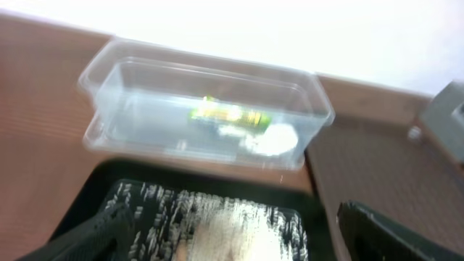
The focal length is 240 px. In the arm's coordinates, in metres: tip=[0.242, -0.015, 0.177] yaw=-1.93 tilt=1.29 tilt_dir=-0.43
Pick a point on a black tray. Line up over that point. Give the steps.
Black tray: pixel (117, 170)
Going straight down, the gripper lands: below the image
Gap right in the image: about -0.105 m
Gap up in the image: about 0.128 m
Image right, in the arm's axes = (cos(yaw), sin(yaw)) = (cos(-1.93), sin(-1.93)) = (-0.352, -0.936)
Image up, in the arm's axes = (-sin(yaw), cos(yaw)) = (0.936, -0.352)
Move = gap right * image right + gap up * image up = -0.105 * (-0.352, -0.936) + 0.128 * (0.936, -0.352) = (0.157, 0.053) m
New position = tip + move = (0.242, -0.015) + (0.157, 0.053) = (0.399, 0.038) m
Length of the move = sqrt(0.157^2 + 0.053^2) = 0.166 m
Lined up to begin with (within 0.02 m)? 0.166 >= 0.02, so no
